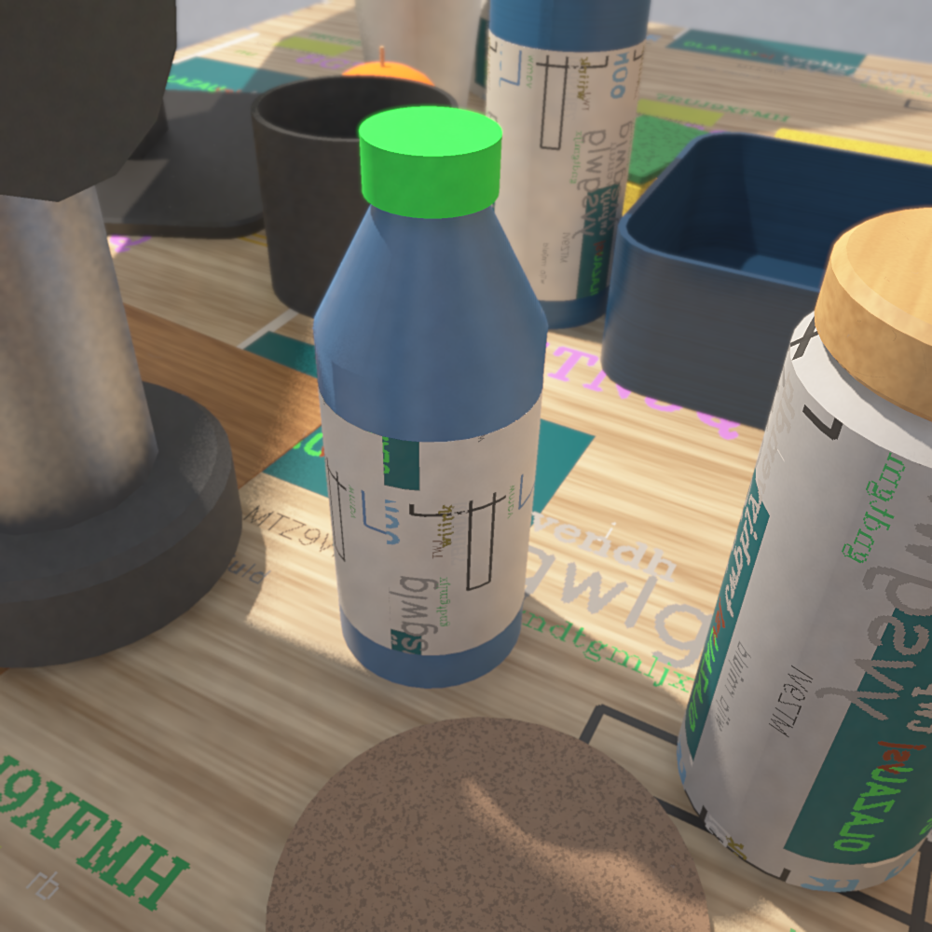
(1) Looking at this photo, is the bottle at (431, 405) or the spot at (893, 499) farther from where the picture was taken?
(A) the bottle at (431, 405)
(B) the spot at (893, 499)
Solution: A
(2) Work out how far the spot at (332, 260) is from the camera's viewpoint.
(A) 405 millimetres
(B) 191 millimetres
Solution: A
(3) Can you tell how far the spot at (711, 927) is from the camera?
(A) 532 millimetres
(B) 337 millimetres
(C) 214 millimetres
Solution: C
